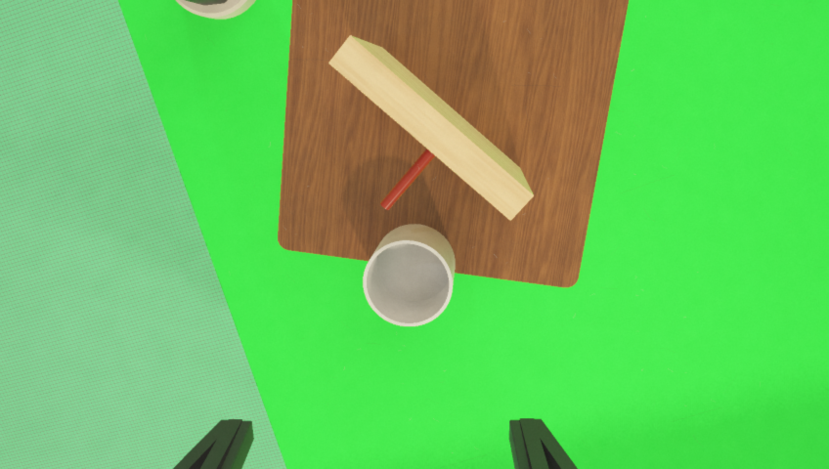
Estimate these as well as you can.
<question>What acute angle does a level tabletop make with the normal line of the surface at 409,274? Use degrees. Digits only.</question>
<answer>90</answer>
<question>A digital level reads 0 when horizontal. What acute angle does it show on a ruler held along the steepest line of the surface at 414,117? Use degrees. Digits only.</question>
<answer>0</answer>
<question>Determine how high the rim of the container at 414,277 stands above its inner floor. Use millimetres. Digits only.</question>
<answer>60</answer>
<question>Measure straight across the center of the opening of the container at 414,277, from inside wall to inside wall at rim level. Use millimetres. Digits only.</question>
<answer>73</answer>
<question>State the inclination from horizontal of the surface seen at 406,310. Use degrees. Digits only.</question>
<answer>90</answer>
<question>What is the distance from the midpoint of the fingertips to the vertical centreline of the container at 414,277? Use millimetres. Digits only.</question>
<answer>113</answer>
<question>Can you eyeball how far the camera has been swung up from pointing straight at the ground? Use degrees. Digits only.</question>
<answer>14</answer>
